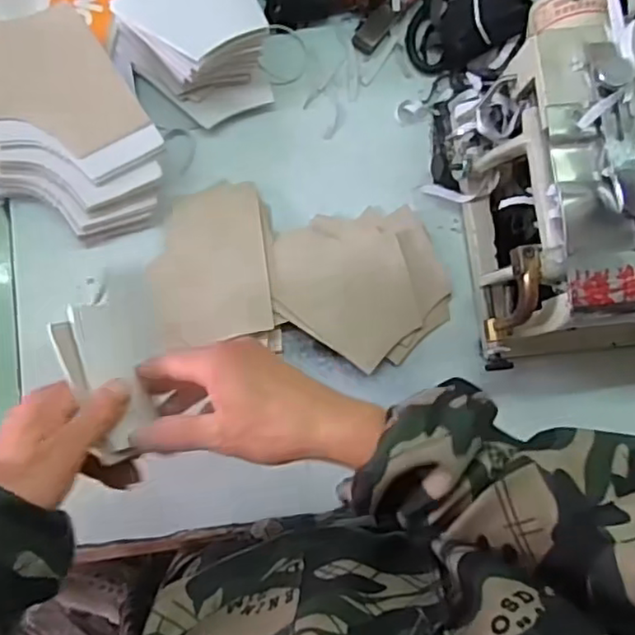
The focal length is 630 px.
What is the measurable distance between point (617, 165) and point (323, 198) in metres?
0.251

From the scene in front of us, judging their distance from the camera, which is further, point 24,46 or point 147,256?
point 147,256

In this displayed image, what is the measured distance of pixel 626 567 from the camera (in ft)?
0.950

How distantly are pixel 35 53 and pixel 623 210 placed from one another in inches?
18.65

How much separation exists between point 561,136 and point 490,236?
128mm

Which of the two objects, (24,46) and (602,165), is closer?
(602,165)

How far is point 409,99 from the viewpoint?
61.1 cm

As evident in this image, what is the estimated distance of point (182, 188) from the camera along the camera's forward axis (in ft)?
1.915

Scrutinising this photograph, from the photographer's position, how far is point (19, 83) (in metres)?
0.513

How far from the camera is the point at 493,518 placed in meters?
0.342

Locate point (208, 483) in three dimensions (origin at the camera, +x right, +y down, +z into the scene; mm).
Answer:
(-96, 147, 559)

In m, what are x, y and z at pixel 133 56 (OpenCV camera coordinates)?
(-0.170, -0.243, 0.579)

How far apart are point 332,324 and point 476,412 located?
22.2 cm

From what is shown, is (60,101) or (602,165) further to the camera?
(60,101)

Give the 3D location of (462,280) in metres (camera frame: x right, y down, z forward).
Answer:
(0.135, -0.035, 0.588)

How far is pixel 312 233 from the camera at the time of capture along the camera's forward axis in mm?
568

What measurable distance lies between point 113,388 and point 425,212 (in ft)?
1.133

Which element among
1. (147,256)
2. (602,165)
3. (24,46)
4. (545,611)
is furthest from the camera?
(147,256)

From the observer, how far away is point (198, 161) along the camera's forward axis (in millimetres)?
586

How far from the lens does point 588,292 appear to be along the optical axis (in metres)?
0.449

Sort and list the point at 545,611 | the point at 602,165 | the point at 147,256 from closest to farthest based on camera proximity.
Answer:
the point at 545,611 → the point at 602,165 → the point at 147,256

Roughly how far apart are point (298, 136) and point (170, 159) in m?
0.122

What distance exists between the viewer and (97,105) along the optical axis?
0.518 m
